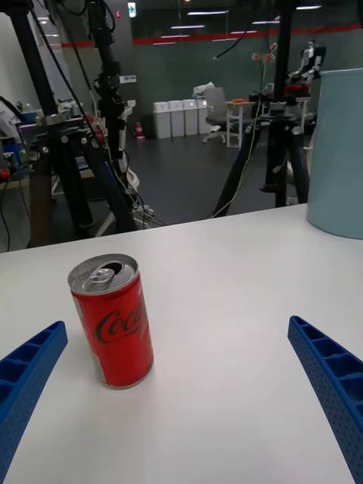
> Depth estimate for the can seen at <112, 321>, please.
approx. 210 millimeters
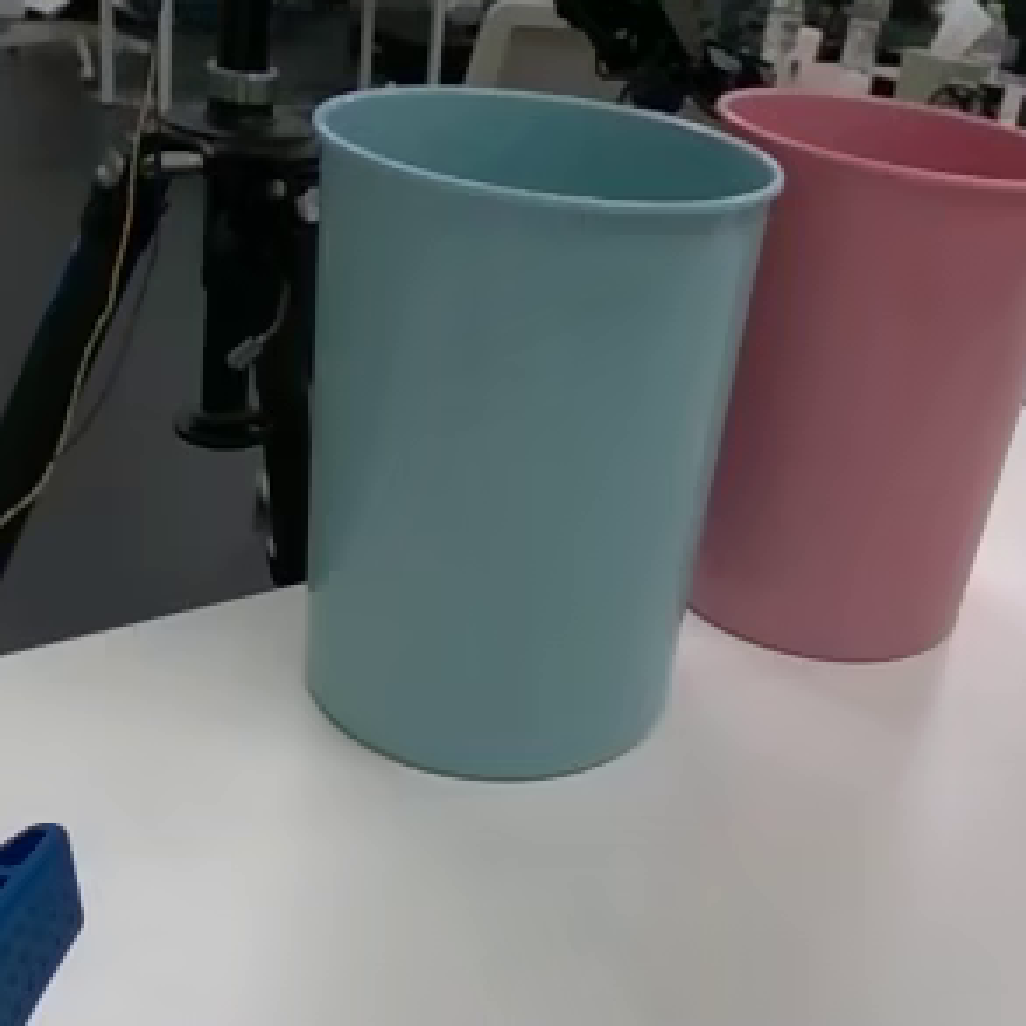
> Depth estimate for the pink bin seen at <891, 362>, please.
approx. 549 millimeters
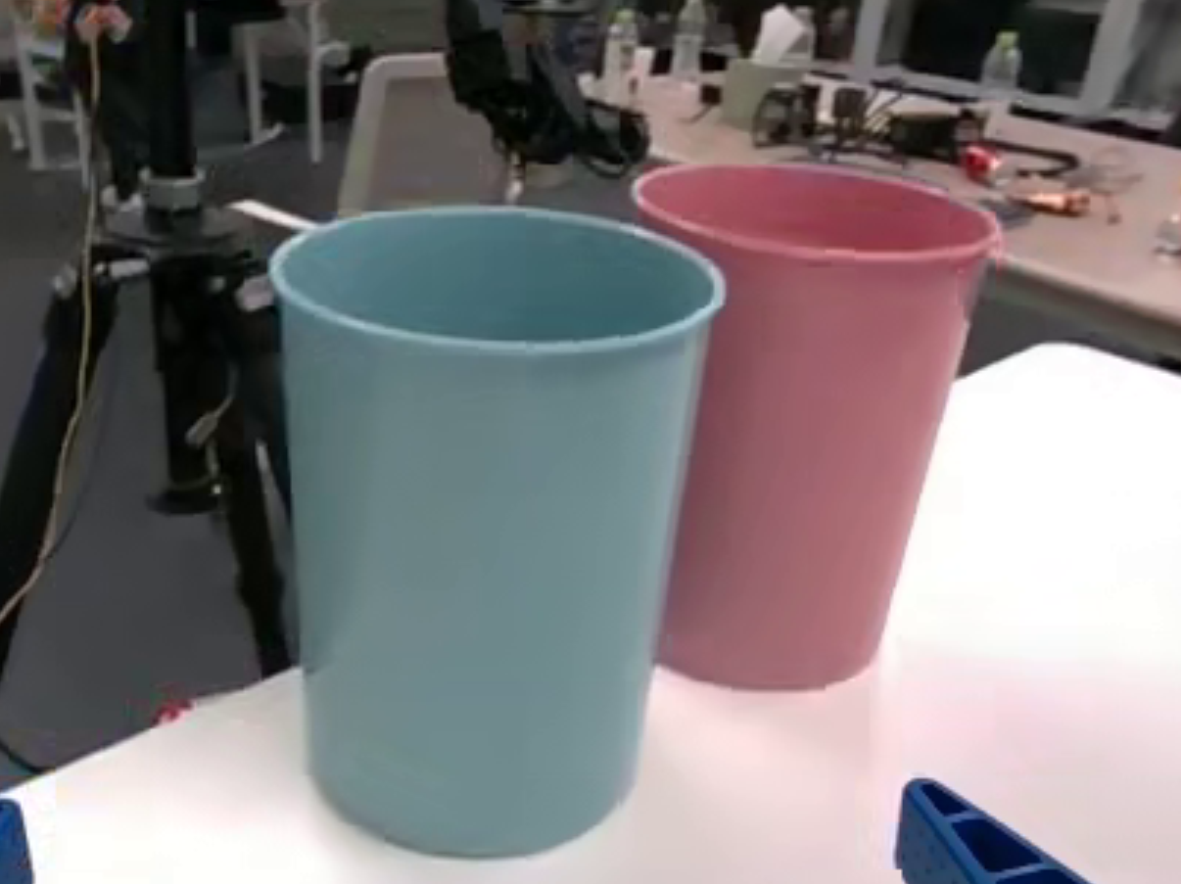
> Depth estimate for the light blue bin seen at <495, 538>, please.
approx. 383 millimeters
